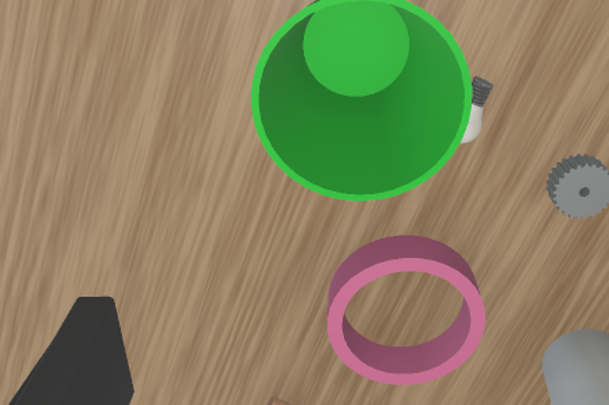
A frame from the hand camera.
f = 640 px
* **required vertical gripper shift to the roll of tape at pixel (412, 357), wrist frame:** Down by 8 inches.
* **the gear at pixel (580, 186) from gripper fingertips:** 10 inches.
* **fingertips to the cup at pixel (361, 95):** 9 inches.
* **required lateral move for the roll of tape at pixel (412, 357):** Right.
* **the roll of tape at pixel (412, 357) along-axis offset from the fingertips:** 8 inches.
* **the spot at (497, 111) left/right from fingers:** Right by 3 inches.
